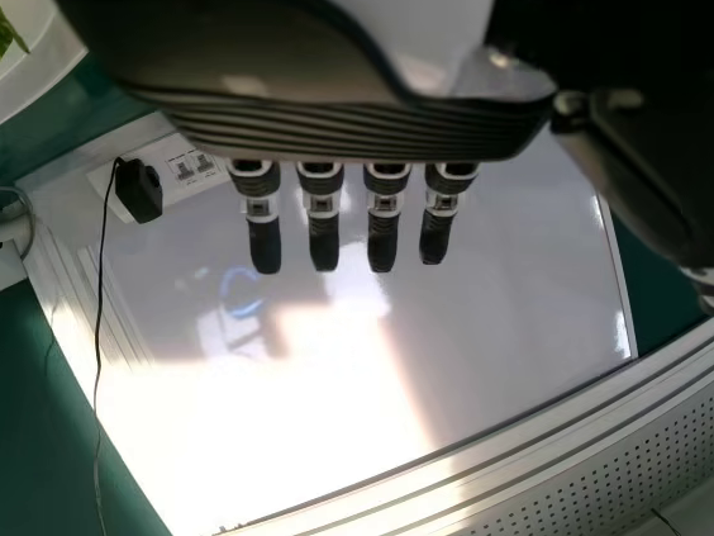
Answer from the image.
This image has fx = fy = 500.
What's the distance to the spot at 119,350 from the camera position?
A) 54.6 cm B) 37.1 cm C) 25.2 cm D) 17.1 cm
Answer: A
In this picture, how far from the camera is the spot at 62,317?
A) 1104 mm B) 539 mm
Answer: B
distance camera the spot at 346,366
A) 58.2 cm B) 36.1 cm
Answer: A
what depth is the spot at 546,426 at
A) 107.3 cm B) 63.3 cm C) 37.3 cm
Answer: B
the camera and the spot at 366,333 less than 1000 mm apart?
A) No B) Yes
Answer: B
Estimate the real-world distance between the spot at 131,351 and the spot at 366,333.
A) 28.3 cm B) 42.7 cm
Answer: A
